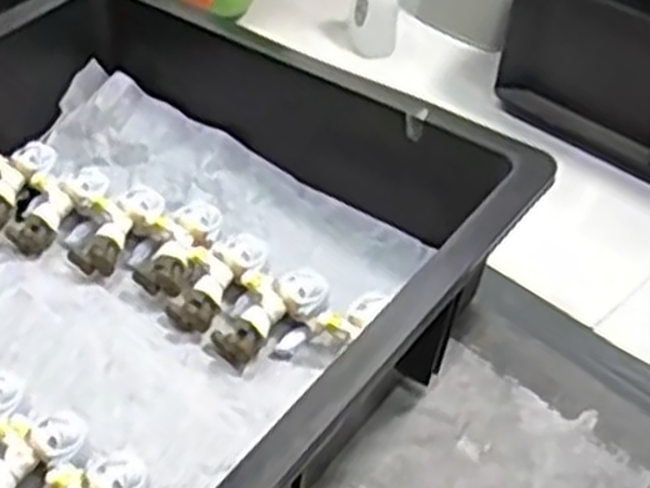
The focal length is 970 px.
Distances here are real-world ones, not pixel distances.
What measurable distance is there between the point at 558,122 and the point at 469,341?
20.6cm

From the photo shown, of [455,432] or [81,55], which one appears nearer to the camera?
[455,432]

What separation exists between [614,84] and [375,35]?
181 millimetres

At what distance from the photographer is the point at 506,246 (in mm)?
551

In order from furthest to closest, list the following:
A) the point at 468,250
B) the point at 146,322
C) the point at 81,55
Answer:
the point at 81,55
the point at 146,322
the point at 468,250

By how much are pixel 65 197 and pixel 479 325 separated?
23.6 centimetres

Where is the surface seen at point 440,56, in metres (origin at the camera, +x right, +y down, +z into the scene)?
(0.082, -0.134, 0.715)

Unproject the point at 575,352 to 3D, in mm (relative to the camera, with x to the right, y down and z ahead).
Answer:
(130, 57, 512)

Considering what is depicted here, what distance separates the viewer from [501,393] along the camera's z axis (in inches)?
18.89

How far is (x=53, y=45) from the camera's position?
0.573 metres

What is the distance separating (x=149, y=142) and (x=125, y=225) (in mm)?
79

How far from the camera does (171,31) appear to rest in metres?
0.609

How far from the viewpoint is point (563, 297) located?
0.534m

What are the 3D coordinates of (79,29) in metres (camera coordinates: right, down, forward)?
(-0.146, -0.127, 0.580)

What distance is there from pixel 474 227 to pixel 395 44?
12.35 inches

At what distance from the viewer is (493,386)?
482 mm

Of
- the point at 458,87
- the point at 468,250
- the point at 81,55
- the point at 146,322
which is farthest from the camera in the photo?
the point at 458,87

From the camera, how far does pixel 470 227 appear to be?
434 millimetres

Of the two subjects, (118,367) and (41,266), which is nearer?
(118,367)

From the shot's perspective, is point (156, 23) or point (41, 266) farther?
point (156, 23)

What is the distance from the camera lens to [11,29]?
21.80 inches

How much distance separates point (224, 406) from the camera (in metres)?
0.452

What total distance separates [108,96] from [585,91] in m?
0.296
